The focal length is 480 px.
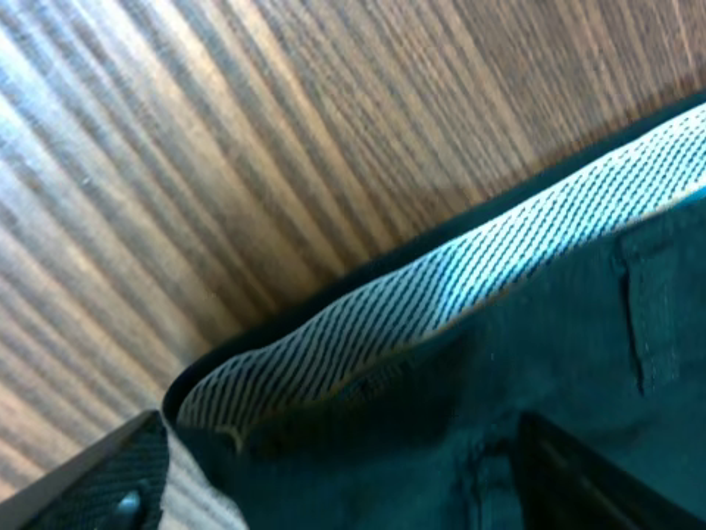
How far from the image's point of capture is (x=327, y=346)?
0.10m

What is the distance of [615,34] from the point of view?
0.294 ft

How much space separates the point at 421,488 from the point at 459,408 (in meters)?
0.02

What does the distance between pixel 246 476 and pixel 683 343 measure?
0.371 feet

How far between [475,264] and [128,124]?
2.82 inches

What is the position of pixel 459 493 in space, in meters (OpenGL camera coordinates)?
(0.027, -0.058, -0.121)

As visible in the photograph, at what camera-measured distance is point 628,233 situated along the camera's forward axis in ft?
0.35

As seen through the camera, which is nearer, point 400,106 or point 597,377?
point 400,106

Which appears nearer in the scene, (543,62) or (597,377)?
(543,62)

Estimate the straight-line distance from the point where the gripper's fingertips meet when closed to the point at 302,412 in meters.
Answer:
0.01

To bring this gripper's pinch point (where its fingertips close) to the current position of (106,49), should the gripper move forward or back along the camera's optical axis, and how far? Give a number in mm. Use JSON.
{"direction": "back", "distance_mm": 22}

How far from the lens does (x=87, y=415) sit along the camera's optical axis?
0.330ft

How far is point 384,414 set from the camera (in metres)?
0.11

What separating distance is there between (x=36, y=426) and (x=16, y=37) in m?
0.08

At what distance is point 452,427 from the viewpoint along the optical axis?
4.40 inches

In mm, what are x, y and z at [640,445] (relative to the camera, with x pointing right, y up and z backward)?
(81, -51, -135)

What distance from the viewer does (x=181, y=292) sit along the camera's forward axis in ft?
0.30

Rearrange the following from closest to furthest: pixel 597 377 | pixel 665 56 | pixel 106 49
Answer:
1. pixel 106 49
2. pixel 665 56
3. pixel 597 377

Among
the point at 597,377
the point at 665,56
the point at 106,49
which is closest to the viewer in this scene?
the point at 106,49

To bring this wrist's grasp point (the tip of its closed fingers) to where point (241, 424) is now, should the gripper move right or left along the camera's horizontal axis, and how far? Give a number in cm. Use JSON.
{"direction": "left", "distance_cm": 2.2}

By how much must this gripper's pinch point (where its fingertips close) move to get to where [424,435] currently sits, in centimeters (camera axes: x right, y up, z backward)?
(1.9, -0.5, -1.5)

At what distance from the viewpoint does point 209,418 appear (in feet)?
0.33

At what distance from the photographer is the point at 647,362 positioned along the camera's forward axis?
12.2cm

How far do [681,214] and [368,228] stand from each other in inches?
2.84

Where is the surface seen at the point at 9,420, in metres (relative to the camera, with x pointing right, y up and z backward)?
(-0.072, -0.032, -0.097)

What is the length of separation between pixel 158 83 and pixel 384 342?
0.07 metres

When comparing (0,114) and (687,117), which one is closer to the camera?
(0,114)
